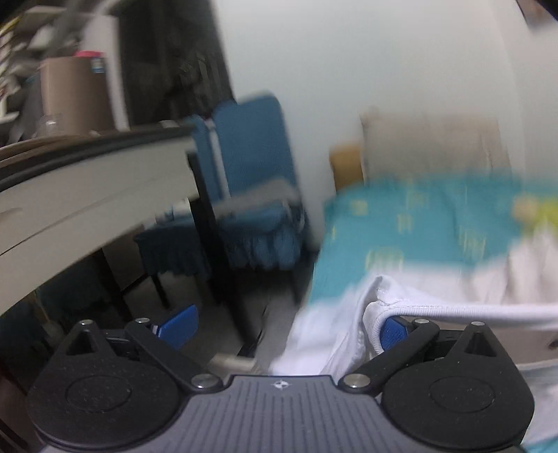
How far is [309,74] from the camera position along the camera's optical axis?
1.135m

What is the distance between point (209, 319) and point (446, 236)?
3.460ft

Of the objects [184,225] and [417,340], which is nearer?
[417,340]

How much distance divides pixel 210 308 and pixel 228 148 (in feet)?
2.788

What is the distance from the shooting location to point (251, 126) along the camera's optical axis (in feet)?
4.196

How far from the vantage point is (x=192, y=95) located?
1417 millimetres

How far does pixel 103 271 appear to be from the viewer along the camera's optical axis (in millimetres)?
1088

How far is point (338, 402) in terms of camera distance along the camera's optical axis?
0.170 ft

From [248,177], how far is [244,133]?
240 millimetres

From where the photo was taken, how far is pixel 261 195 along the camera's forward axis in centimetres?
122.6

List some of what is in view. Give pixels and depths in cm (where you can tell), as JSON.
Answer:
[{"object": "garment", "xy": [435, 289]}, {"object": "blue chair", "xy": [250, 181], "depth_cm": 137.0}, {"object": "desk", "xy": [87, 195], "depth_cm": 38.5}]

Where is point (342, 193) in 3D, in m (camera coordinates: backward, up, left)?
(-1.108, 0.205, -0.251)

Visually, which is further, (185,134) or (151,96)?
(151,96)

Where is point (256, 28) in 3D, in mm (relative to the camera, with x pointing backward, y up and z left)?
(-1082, 1174, 157)

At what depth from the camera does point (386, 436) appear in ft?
0.131

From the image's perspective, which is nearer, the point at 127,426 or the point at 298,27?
the point at 127,426

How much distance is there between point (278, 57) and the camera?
1134mm

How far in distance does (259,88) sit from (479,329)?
145.7cm
